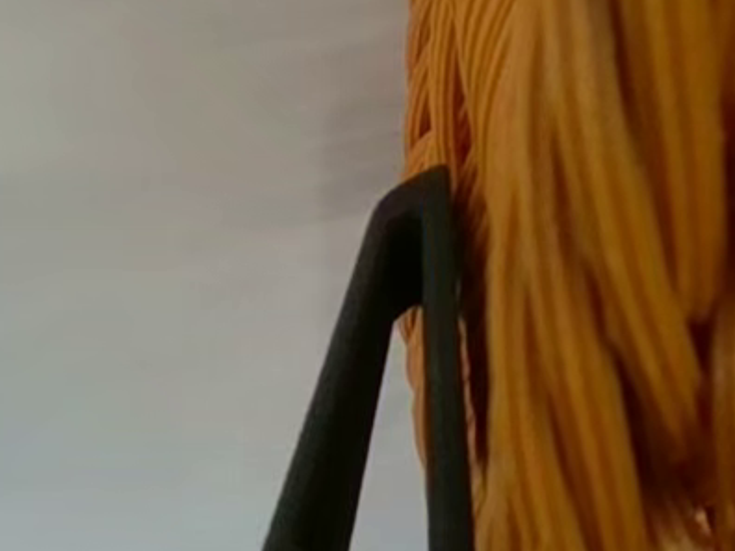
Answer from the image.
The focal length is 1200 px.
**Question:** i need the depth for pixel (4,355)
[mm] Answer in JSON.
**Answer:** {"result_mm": 177}

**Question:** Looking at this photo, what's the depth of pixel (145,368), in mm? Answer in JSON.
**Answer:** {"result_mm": 189}

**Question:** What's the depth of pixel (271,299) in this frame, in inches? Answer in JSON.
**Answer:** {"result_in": 7.6}

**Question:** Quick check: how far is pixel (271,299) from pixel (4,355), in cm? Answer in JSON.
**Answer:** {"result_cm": 4.1}

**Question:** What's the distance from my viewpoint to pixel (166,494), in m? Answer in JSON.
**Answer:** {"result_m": 0.201}

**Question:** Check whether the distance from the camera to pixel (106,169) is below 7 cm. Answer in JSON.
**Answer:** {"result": false}

